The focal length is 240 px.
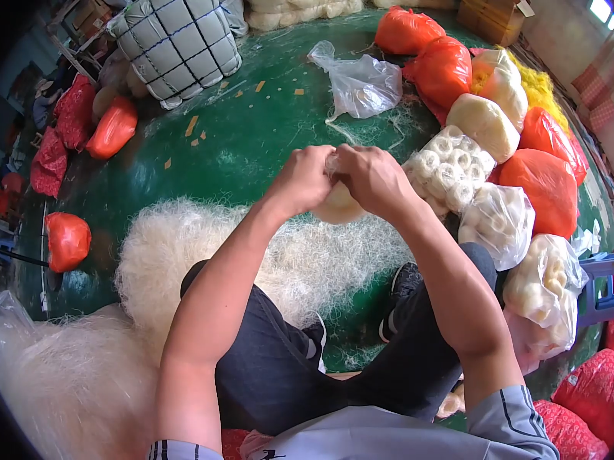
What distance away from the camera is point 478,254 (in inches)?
12.00

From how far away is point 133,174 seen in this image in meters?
1.079

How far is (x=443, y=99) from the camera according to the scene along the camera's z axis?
821mm

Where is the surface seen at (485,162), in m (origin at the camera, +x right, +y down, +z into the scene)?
(0.668, -0.261, 0.676)

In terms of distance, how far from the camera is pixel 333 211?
14.74 inches

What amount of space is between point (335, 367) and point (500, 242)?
73.2cm

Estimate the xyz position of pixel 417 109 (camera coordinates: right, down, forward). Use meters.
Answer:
(0.531, -0.591, 0.949)

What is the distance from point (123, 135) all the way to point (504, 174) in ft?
7.034

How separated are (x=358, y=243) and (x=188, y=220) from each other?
0.587m

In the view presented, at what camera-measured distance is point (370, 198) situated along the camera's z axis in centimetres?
28.5

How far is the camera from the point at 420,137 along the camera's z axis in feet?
3.015

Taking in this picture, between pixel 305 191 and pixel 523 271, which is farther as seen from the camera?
pixel 523 271

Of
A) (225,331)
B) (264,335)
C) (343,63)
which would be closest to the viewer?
(225,331)

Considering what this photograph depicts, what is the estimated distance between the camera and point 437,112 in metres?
0.899

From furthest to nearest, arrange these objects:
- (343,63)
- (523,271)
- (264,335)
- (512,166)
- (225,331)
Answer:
1. (343,63)
2. (512,166)
3. (523,271)
4. (264,335)
5. (225,331)

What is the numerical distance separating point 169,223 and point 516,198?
3.885 feet

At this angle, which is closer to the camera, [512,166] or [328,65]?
[512,166]

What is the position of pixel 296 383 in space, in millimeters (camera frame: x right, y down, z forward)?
(-24, 278, 362)

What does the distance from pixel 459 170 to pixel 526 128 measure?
22.90 inches

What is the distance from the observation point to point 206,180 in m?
0.992

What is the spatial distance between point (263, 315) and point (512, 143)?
3.610 ft

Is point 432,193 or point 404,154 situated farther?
point 404,154

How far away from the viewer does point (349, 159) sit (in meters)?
0.292
